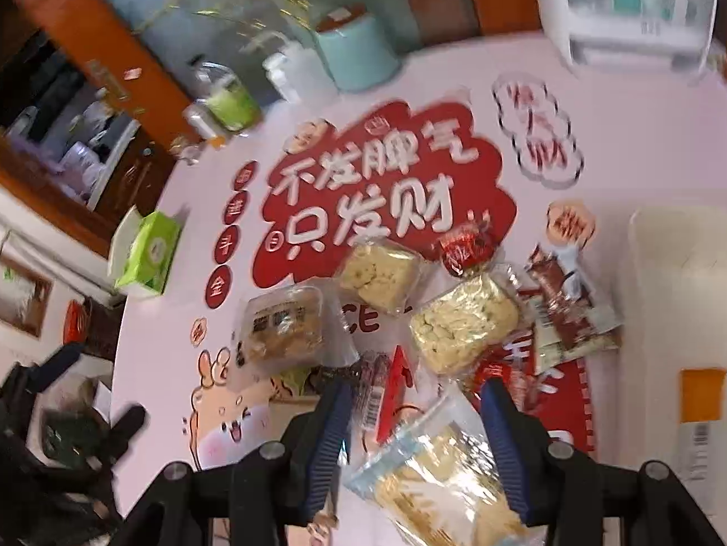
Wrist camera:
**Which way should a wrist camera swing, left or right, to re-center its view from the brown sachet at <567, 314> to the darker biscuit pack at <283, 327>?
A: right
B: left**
B

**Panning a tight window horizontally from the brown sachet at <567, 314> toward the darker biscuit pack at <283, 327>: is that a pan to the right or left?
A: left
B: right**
A

